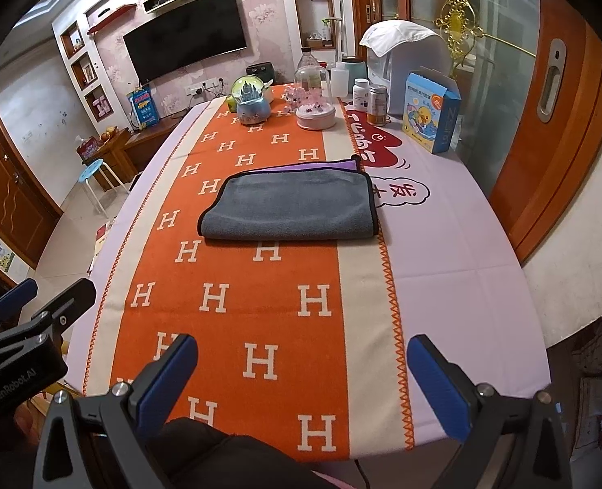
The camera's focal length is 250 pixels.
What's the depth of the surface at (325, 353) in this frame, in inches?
About 11.2 in

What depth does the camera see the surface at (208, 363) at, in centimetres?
About 28.9 cm

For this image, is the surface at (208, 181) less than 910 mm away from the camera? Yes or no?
Yes

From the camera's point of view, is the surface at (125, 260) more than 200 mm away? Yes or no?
Yes

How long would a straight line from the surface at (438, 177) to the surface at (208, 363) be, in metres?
About 0.543 m

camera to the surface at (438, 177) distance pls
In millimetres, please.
About 459 mm

